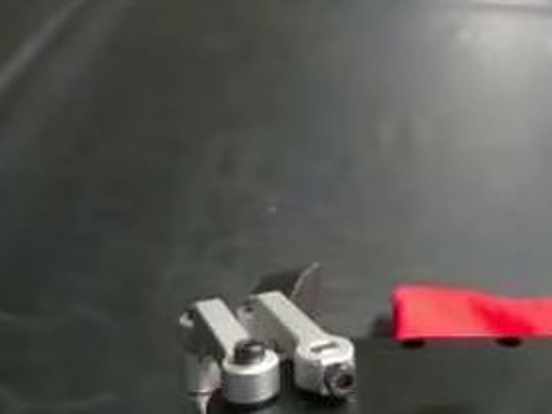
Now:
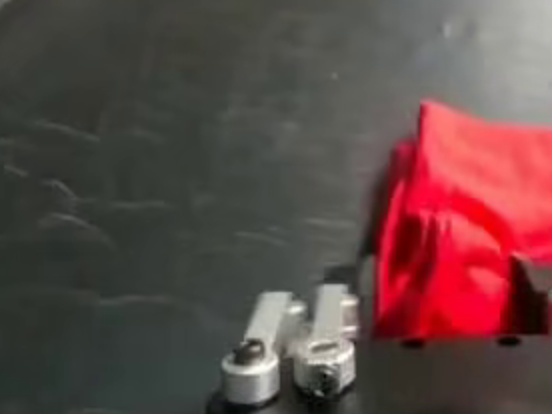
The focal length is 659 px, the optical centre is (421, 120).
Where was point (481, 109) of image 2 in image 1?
[419, 228]
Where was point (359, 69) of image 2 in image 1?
[298, 195]
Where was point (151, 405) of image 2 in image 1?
out of view
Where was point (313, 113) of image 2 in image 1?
[254, 257]
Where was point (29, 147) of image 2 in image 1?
out of view
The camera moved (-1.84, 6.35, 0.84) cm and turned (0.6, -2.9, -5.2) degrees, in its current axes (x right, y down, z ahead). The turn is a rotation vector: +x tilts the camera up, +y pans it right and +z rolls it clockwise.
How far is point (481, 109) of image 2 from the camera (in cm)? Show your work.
Match in image 1: (419, 228)
Lens distortion: small
Corrected for the turn = (419, 228) rotated by (-0.6, 2.9, 5.2) degrees = (442, 236)
Disparity in y = 236 - 109 = 127 px
Pixels from centre = 236 - 120 = 116 px
Depth = (focal length * move down - pixels from centre * move ahead) / disparity = (659 * 6.35 - 116 * 0.84) / 127 = (4184.65 - 97.44) / 127 = 4087.21 / 127 = 32.2 cm
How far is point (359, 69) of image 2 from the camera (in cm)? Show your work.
Match in image 1: (298, 195)
Lens distortion: small
Corrected for the turn = (298, 195) rotated by (-0.6, 2.9, 5.2) degrees = (326, 191)
Disparity in y = 191 - 69 = 122 px
Pixels from centre = 191 - 120 = 71 px
Depth = (focal length * move down - pixels from centre * move ahead) / disparity = (659 * 6.35 - 71 * 0.84) / 122 = (4184.65 - 59.64) / 122 = 4125.01 / 122 = 33.8 cm
